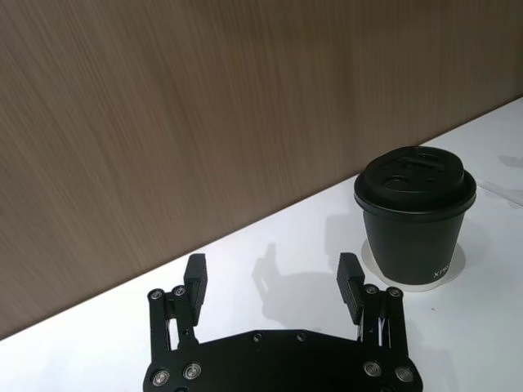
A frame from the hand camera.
Quick check: width of the cup located at (417,220)? 3.3 inches
Find the depth of the cup located at (417,220). 9.0 inches
